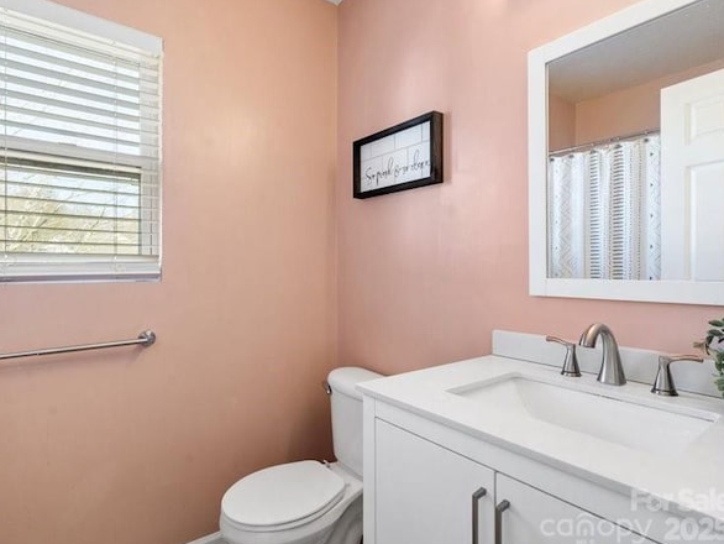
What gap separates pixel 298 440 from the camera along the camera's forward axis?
197cm

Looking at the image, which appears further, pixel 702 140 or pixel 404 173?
pixel 404 173

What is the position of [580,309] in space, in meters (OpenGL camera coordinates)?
(0.61, -0.10, -1.19)

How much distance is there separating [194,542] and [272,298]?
100 cm

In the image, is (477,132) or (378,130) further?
(378,130)

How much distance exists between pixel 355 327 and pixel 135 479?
1.02 meters

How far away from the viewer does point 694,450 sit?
0.69m

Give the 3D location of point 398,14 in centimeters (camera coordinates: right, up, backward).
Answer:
(15, 105, -173)

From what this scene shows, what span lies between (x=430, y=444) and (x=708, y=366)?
2.12 ft

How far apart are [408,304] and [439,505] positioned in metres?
0.89

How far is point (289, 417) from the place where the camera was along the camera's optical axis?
1943mm

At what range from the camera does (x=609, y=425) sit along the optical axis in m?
0.98

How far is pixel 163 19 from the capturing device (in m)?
1.60

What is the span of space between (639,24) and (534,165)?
0.41m

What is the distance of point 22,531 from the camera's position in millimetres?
1368

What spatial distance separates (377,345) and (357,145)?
89cm

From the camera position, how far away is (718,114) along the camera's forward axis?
3.12 feet

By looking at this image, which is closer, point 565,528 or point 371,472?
point 565,528

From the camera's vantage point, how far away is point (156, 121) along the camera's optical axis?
1602 millimetres

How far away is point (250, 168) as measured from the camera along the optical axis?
1.82m

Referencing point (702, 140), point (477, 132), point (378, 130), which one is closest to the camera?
point (702, 140)

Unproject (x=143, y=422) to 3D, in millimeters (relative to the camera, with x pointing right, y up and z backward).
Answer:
(-803, -552, -1584)

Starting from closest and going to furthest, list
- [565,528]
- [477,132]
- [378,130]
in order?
[565,528] → [477,132] → [378,130]
